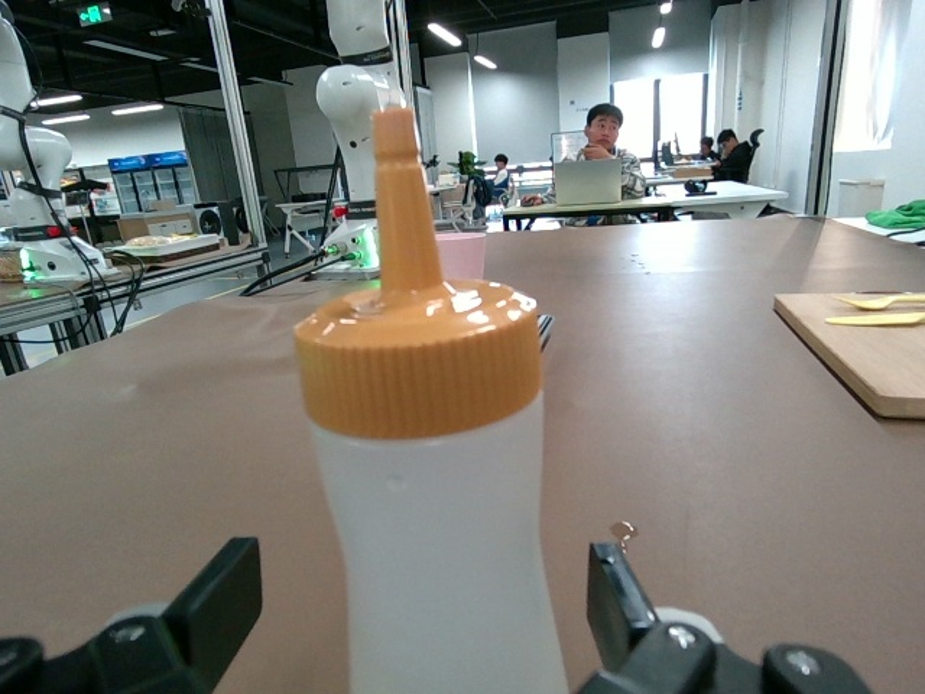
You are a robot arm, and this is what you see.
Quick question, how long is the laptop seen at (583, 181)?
Around 0.31 m long.
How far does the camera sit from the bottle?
0.10 m from the camera.
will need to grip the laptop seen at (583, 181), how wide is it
0.20 m or so.
